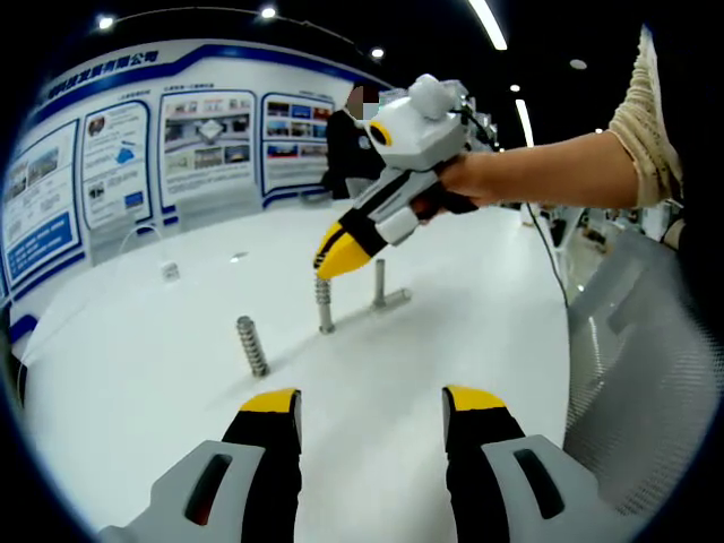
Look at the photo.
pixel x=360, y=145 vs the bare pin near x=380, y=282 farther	Pixel x=360, y=145.
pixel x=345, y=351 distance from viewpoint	22.2 cm.
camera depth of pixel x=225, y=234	68.5 cm.
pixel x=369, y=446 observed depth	13.1 cm.
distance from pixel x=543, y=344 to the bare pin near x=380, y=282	21.0 cm.
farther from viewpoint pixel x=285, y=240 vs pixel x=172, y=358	Pixel x=285, y=240.
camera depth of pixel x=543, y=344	21.0 cm.
